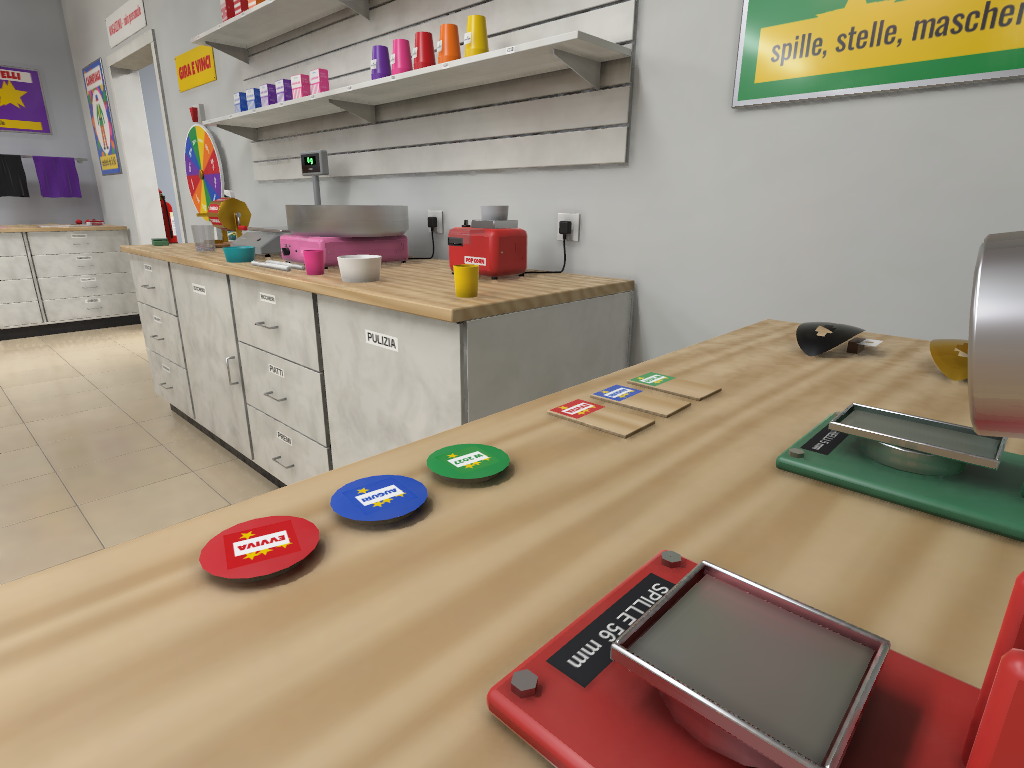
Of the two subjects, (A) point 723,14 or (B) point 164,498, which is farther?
(B) point 164,498

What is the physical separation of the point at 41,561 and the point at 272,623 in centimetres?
208.6

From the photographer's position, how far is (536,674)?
0.818ft

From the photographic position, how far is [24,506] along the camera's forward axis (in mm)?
2139

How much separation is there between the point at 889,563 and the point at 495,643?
0.812 feet

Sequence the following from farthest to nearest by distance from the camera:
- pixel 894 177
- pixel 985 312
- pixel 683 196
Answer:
pixel 683 196
pixel 894 177
pixel 985 312

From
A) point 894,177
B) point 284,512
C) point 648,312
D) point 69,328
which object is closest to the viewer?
point 284,512

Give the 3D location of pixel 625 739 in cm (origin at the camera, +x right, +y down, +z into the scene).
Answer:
(4.3, 13.6, 21.9)

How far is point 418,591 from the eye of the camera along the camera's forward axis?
1.053ft

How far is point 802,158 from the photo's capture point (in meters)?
1.305

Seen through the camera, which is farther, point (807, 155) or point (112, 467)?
point (112, 467)

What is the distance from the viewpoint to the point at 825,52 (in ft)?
4.006

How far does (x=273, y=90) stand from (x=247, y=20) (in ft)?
0.899

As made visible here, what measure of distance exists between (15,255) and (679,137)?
5.371 m

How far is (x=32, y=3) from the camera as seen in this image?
4924 mm

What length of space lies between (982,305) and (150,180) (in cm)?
587.4

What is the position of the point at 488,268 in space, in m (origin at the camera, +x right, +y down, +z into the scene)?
(-0.067, -0.329, 1.638)

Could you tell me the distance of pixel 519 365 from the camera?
1.376m

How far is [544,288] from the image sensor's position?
1.486 m

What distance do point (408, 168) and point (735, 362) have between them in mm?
1803

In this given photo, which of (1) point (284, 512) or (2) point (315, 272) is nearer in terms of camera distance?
(1) point (284, 512)

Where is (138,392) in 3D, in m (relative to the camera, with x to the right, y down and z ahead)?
(-2.230, 0.051, 3.428)

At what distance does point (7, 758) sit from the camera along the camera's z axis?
0.223 m
